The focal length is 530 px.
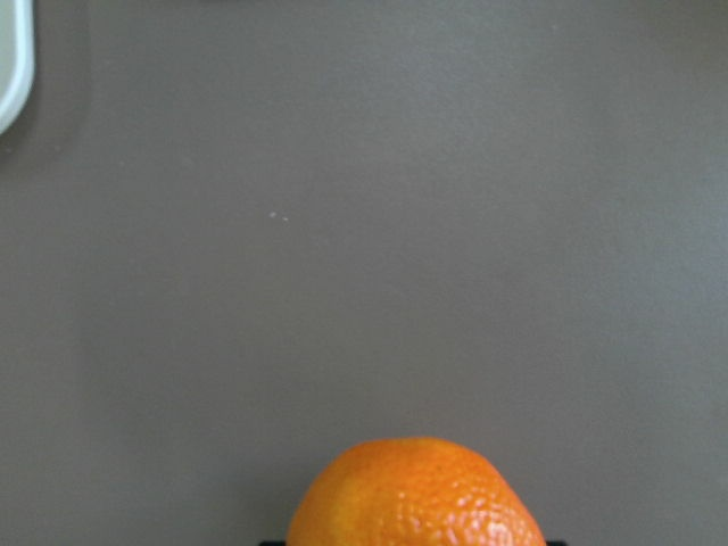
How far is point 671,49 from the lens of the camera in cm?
20.0

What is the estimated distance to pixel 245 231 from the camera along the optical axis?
199 mm

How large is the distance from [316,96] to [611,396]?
155 millimetres

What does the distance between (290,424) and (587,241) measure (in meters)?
0.127

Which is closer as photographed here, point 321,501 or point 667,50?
point 321,501

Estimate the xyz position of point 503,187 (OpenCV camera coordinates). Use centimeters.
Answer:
(5.1, -3.1, 19.6)

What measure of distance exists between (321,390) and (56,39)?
0.177 meters

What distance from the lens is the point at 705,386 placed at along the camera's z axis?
184 mm

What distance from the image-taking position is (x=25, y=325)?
0.651 ft

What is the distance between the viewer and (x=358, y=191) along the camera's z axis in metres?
0.199

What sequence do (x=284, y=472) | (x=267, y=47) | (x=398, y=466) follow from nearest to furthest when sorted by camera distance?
(x=398, y=466) → (x=284, y=472) → (x=267, y=47)

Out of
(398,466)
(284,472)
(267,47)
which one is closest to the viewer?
(398,466)

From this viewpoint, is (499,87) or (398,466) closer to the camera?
(398,466)

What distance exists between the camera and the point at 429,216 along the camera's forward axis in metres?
0.196

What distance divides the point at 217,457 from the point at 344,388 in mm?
52

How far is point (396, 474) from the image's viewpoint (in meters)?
0.130

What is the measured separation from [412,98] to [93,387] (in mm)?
162

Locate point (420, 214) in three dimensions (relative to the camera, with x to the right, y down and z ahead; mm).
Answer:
(21, -21, 197)

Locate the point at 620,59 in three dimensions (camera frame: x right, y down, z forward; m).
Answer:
(0.097, -0.081, 0.200)

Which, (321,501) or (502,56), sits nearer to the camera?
(321,501)

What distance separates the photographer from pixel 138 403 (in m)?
0.193

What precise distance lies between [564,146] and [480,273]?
2.28 inches

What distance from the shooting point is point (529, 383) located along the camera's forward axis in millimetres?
187
